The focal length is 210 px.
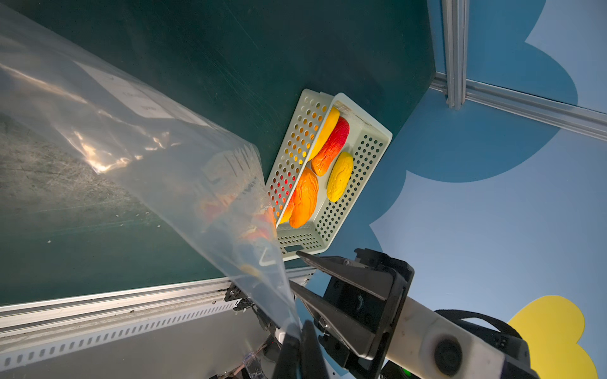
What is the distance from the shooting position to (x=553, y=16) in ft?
1.14

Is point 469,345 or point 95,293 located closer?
point 469,345

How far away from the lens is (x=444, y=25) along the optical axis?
417mm

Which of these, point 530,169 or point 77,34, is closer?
point 77,34

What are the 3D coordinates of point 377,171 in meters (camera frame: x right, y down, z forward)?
(0.265, -0.105, 0.721)

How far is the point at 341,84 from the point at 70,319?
23.71 inches

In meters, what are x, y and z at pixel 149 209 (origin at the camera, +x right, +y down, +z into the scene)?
(-0.225, 0.005, 0.319)

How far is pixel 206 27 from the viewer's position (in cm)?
24.4

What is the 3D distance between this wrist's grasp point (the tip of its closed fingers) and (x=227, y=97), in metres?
0.30

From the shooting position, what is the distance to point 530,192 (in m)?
0.51

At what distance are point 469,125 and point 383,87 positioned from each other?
28.8 cm

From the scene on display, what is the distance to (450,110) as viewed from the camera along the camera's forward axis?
609mm

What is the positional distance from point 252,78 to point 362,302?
0.30 meters

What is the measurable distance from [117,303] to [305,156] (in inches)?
16.22

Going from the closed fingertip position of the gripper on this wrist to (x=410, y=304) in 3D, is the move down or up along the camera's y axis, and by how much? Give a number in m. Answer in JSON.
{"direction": "down", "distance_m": 0.031}

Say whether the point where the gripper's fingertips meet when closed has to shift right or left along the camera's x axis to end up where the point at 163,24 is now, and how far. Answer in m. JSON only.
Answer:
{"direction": "left", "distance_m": 0.141}

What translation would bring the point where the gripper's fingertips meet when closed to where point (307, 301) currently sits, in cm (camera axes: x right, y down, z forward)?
(0.7, 2.4, 8.1)

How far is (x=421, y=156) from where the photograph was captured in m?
0.65

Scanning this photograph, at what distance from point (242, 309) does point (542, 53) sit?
903 millimetres

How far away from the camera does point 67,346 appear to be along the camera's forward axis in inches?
14.32

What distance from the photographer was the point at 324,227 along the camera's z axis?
1.974 feet

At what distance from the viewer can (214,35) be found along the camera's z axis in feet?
0.83

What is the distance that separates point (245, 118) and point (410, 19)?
39.7cm

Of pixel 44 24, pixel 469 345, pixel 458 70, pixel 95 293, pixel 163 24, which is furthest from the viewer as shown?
pixel 458 70

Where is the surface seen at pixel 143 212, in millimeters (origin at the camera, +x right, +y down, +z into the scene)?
(-233, 10, 317)

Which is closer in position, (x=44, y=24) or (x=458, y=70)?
(x=44, y=24)

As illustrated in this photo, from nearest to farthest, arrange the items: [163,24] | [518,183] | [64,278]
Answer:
1. [163,24]
2. [64,278]
3. [518,183]
